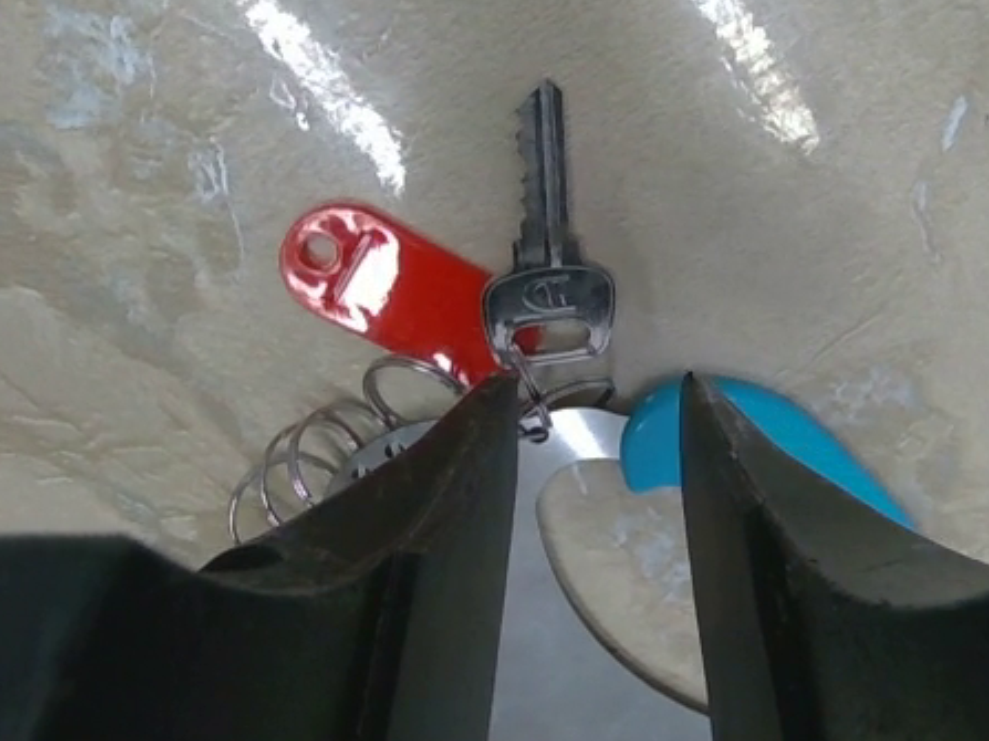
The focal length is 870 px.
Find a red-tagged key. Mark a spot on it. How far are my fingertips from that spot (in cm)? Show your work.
Where the fingertips would meet: pixel (595, 392), depth ≈ 14.9 cm
Red-tagged key: pixel (357, 268), depth ≈ 15.6 cm
Forward = object depth − fingertip depth = 15.6 − 14.9 = 0.7 cm
Right of the fingertips ≈ -4.3 cm
Down from the fingertips ≈ -2.1 cm
Straight-line distance = √(forward² + right² + down²) = √(0.7² + (-4.3)² + (-2.1)²) = 4.8 cm
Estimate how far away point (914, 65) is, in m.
0.148
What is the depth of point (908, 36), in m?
0.145
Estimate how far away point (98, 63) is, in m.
0.137
